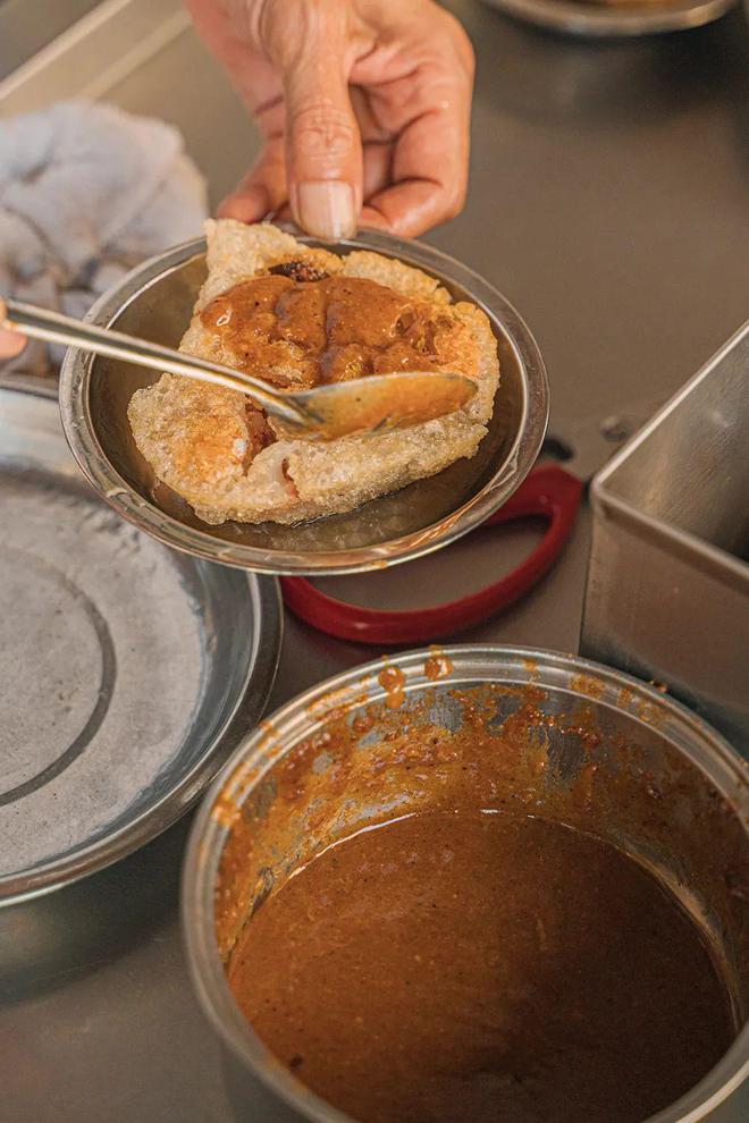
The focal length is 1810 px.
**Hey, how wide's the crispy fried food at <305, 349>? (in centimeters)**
10.9 centimeters

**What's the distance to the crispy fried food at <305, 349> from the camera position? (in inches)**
20.8 inches

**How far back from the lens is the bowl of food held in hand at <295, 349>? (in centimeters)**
52.9 centimeters

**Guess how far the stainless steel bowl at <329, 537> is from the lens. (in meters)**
0.526 meters

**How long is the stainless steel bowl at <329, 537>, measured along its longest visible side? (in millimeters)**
141 millimeters

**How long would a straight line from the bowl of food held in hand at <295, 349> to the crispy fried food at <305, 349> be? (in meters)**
0.003 meters

